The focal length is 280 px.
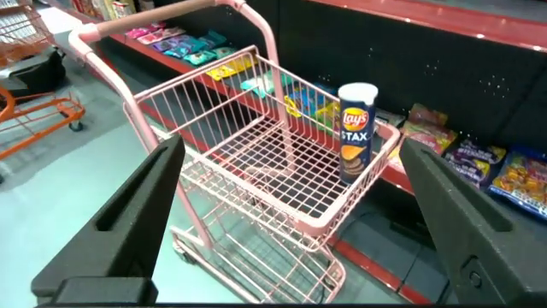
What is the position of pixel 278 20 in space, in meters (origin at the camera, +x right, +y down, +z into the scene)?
(0.001, -0.564, 1.108)

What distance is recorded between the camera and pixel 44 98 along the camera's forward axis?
2.012 metres

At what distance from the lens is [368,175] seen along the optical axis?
0.535m

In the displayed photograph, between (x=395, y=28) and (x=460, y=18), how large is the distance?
37.7 cm

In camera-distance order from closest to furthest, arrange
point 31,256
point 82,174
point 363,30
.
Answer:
point 363,30
point 31,256
point 82,174

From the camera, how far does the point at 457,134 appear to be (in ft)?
2.825

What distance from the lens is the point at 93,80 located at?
214.1 cm

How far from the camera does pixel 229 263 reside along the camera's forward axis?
42.13 inches

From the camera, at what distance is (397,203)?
1.140m

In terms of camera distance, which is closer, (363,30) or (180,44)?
(363,30)

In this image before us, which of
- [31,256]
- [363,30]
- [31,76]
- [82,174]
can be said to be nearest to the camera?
[363,30]

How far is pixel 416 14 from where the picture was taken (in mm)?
541

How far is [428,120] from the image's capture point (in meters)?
0.919

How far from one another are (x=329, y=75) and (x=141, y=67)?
165.9 centimetres

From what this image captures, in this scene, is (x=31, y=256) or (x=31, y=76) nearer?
(x=31, y=256)

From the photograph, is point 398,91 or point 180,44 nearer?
point 398,91

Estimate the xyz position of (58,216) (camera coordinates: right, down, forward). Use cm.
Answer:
(-106.5, 26.6, 131.8)

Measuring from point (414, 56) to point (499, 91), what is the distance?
245mm

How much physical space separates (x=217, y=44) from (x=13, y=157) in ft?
4.632

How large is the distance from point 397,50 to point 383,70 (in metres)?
0.082

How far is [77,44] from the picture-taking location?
487 millimetres

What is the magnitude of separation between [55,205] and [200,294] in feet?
3.072

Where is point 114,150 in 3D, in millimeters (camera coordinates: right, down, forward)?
(-968, -64, 1621)
